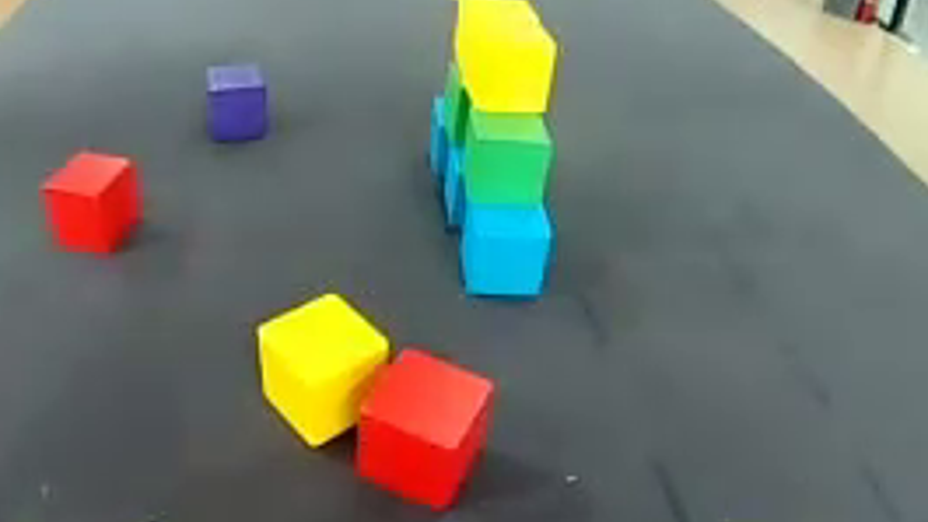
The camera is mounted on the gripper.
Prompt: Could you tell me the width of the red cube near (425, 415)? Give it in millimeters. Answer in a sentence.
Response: I'd estimate 33 mm.

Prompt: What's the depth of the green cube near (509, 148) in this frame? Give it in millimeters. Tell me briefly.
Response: Estimated at 277 mm.

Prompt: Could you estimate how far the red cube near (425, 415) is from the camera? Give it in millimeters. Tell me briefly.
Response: Close to 203 mm.

